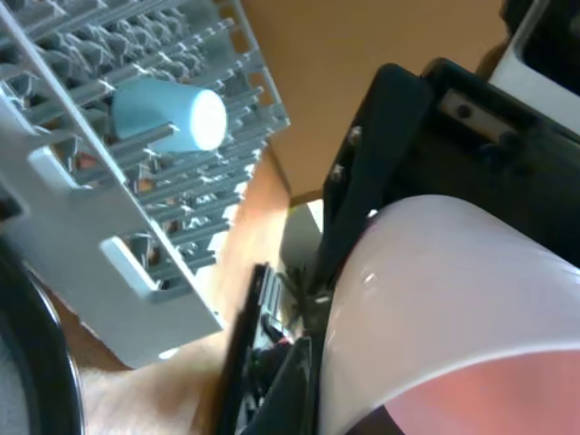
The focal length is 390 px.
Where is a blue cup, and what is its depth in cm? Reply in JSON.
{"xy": [169, 115], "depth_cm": 36.6}
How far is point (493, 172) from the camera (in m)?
0.147
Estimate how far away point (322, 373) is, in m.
0.078
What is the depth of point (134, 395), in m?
0.337
